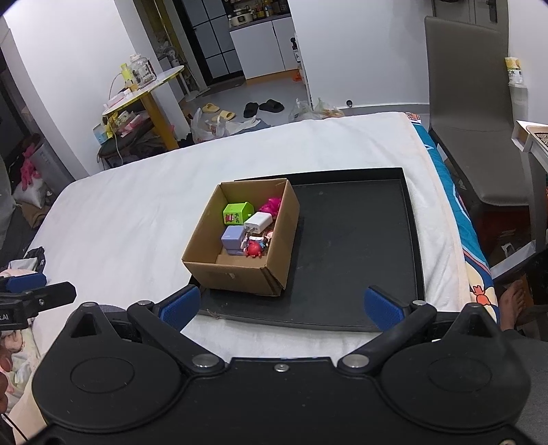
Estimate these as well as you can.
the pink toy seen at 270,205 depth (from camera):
51.6 cm.
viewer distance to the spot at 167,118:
183.1 cm.
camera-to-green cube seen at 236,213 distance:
51.9 cm.
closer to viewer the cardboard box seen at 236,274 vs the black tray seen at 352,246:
The cardboard box.
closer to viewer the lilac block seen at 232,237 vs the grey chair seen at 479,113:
The lilac block.
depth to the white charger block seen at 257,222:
49.0 cm.
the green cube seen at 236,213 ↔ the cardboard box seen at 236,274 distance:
16.7 cm.
